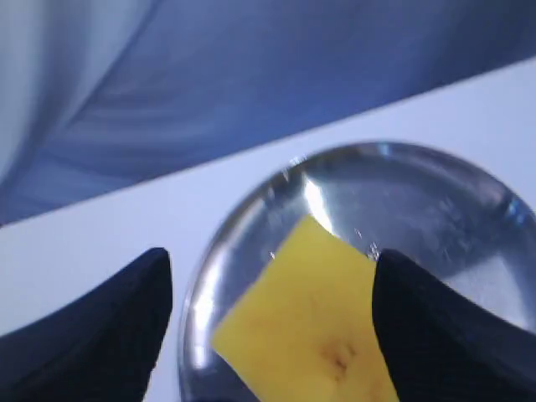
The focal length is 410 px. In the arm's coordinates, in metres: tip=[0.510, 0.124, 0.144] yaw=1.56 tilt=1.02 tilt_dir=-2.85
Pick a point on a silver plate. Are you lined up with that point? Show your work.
Silver plate: at (414, 200)
Where the gripper would land if lowered vertically: (366, 369)
Offset right in the picture ≈ 0.038 m
Offset up in the picture ≈ 0.119 m
Picture right, in the arm's axes = (cos(yaw), sin(yaw)) = (cos(1.56), sin(1.56)) = (0.011, 1.000)
Picture up, in the arm's axes = (-sin(yaw), cos(yaw)) = (-1.000, 0.011)
Move = offset right × picture right + offset up × picture up = 0.038 × (0.011, 1.000) + 0.119 × (-1.000, 0.011) = (-0.119, 0.039) m
Goal = tip + move = (0.510, 0.124) + (-0.119, 0.039) = (0.391, 0.163) m
Distance to move = √((-0.119)² + 0.039²) = 0.125 m
Lined up (within 0.02 m)? 0.125 ≥ 0.02, so no
